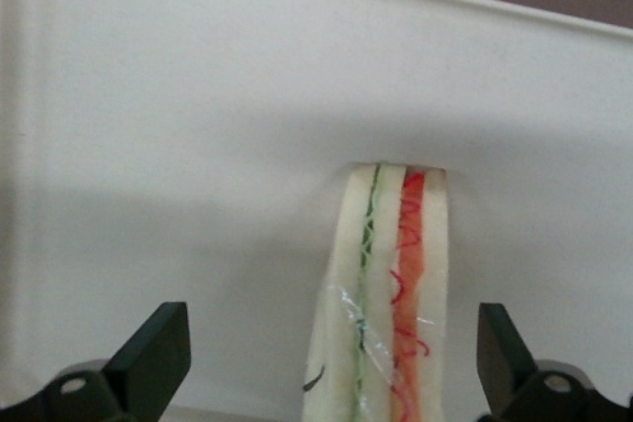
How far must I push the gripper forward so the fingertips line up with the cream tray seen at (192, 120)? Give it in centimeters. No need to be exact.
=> 8
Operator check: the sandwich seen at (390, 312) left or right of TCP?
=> right
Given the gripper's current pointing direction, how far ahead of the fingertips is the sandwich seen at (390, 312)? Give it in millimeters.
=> 26
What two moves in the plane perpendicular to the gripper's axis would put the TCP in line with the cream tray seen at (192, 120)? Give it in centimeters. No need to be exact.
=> left: 7 / up: 5
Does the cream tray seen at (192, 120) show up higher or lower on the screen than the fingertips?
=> higher
